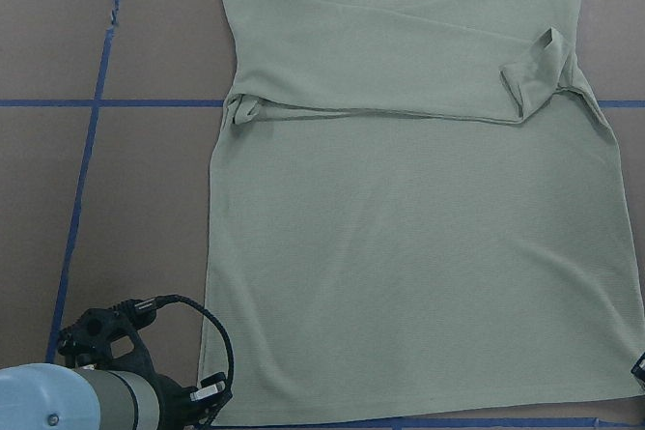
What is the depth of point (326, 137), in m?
0.881
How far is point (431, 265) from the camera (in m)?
0.822
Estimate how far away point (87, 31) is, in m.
0.935
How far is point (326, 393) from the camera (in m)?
0.764
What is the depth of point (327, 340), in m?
0.787
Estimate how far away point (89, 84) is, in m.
0.901
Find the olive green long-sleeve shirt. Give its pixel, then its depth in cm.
(460, 236), 83.5 cm
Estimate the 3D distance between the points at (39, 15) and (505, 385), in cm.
79.7
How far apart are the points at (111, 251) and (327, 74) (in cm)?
35.1
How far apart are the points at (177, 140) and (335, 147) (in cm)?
20.8
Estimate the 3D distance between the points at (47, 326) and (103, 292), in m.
0.072
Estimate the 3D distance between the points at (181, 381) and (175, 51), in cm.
44.0
